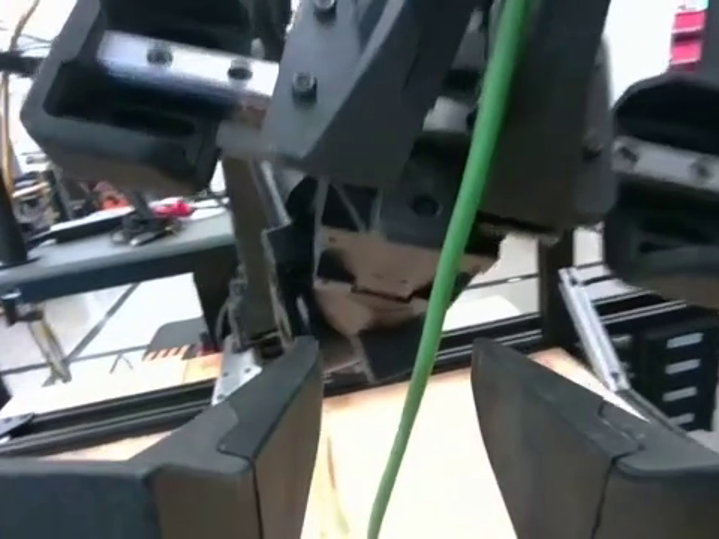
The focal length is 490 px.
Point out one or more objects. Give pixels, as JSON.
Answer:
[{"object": "green stalk", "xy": [448, 255]}]

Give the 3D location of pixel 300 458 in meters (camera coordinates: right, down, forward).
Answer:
(-0.010, 0.032, 0.080)

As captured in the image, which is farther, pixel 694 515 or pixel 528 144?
pixel 528 144

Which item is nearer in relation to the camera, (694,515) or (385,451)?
(694,515)

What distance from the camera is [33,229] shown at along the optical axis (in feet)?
3.15

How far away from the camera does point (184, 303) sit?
11.078ft

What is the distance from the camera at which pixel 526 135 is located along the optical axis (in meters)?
0.09

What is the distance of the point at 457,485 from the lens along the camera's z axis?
434 mm

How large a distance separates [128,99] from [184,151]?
0.080 feet

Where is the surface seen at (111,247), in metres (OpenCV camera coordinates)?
(-0.463, -0.040, 0.897)

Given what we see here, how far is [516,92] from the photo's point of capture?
0.283ft

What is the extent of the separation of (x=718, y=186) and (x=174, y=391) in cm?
62.2

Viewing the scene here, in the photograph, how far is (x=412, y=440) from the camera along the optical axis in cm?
50.1

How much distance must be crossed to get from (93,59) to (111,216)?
1.04m

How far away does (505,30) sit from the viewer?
7.9 cm

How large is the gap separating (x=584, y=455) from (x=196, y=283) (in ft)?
2.87

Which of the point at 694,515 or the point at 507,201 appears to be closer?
the point at 694,515

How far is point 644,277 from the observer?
12.4cm
